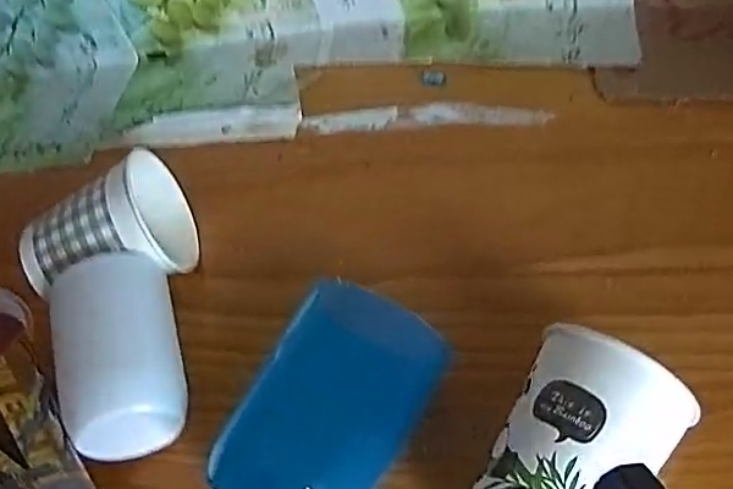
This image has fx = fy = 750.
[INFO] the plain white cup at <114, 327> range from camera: 14 in.
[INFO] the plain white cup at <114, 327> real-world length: 4 in.
